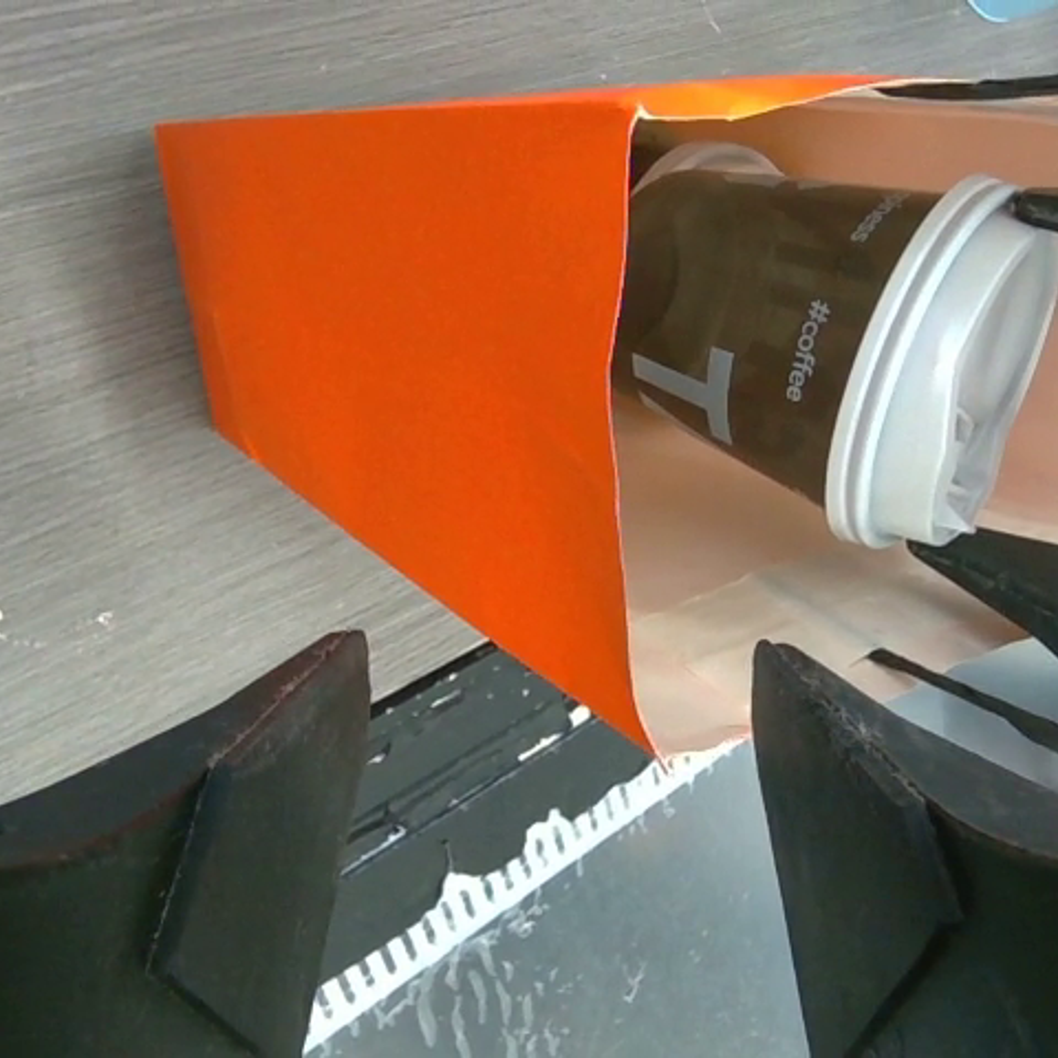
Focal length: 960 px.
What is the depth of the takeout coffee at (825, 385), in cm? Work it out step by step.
True size: about 7.2 cm
Edge pixels: (811, 498), (852, 185)
Apparent size = sqrt((852 - 811)^2 + (498 - 185)^2) = 316 px
Depth = focal length * true size / apparent size = 960 * 7.2 / 316 = 21.9 cm
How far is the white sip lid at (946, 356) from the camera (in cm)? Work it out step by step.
True size: about 8.1 cm
Edge pixels: (879, 545), (1008, 186)
Apparent size = sqrt((1008 - 879)^2 + (545 - 186)^2) = 381 px
Depth = focal length * true size / apparent size = 960 * 8.1 / 381 = 20.4 cm
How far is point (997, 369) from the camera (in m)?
0.222
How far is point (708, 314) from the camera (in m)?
0.228
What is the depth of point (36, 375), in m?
0.328
